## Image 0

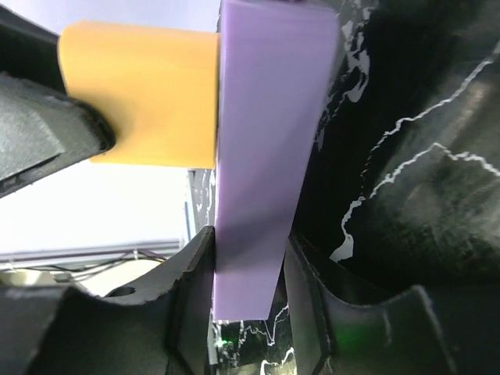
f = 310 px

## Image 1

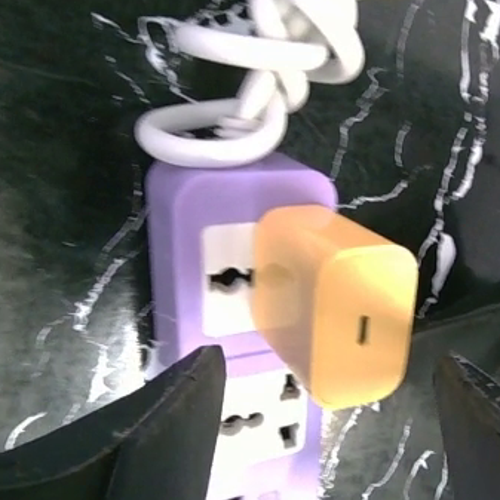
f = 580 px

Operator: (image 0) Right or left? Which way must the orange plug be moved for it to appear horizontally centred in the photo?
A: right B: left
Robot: A
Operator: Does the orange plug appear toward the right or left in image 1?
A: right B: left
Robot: A
